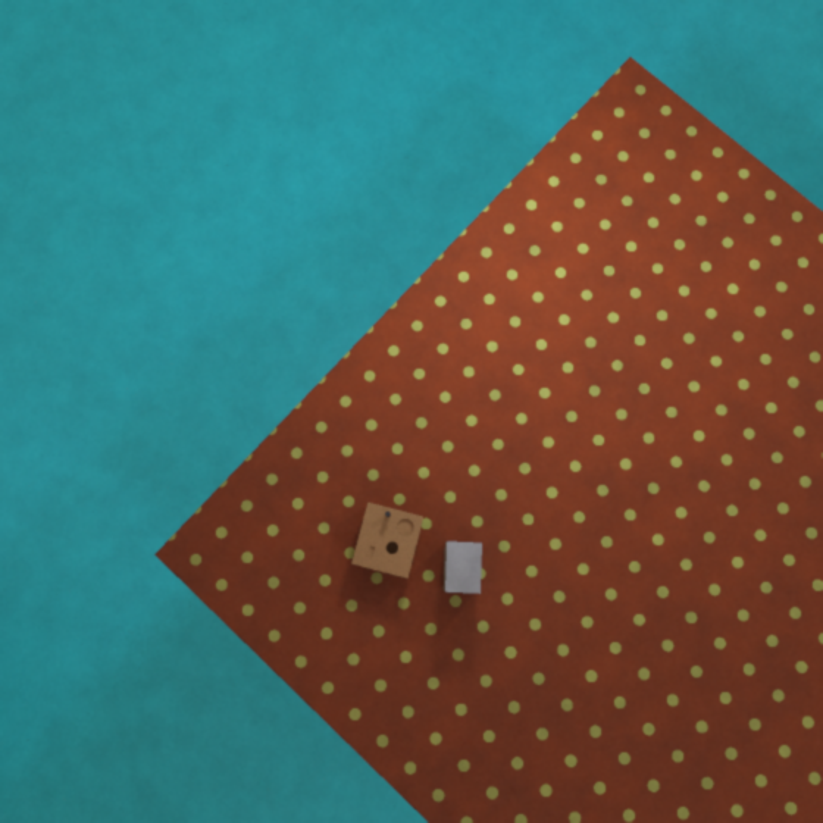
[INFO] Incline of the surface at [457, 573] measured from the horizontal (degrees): 0 degrees
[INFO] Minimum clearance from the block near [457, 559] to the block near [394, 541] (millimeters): 39 millimeters
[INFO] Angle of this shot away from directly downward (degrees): 10 degrees
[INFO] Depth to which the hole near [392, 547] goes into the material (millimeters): 19 millimeters
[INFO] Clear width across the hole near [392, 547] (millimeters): 17 millimeters
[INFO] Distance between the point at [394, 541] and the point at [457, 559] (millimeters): 93 millimeters
